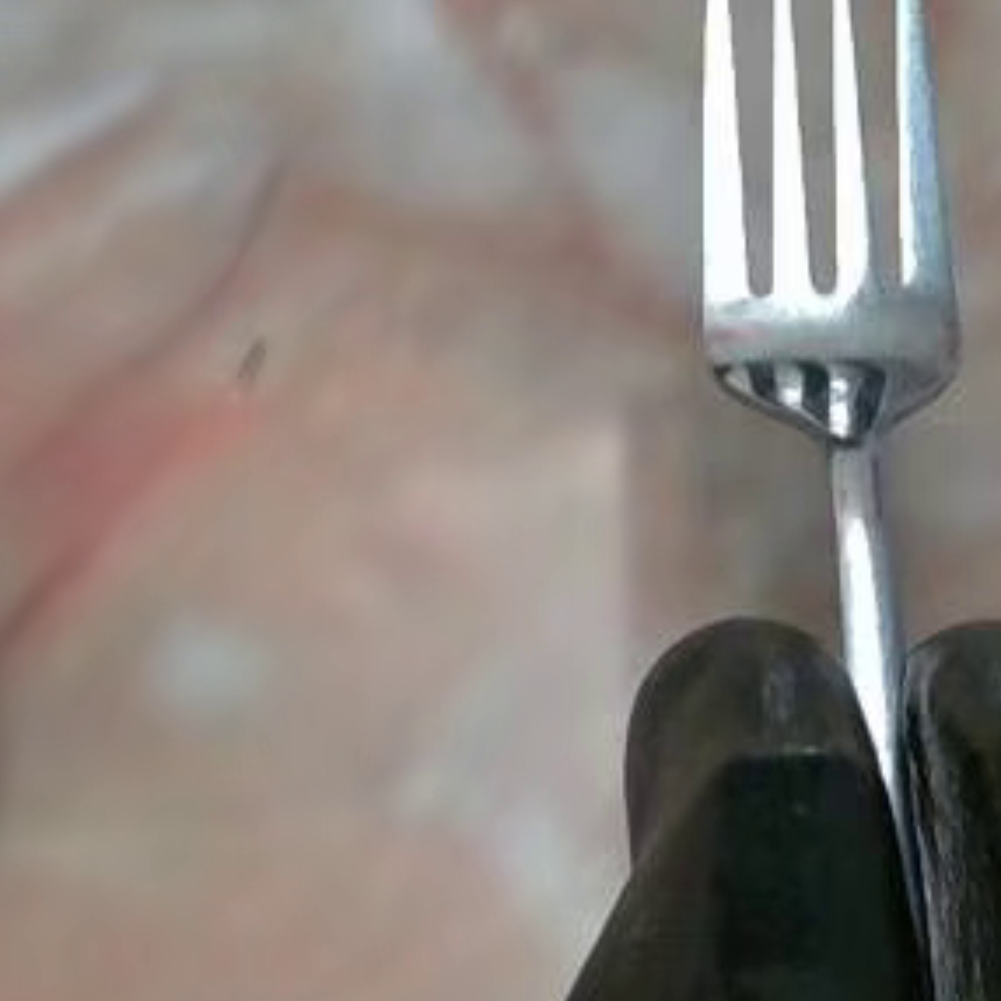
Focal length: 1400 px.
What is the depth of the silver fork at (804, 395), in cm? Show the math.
Physical size ~ 1.9 cm
Endpoints: (733, 395), (936, 395)
Size in pixels = 936 - 733 = 203 px
Depth = focal length * physical size / size in pixels = 1400 * 1.9 / 203 = 13.1 cm
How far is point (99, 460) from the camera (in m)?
0.148
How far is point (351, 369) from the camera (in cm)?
14.8
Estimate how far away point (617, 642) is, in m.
0.132
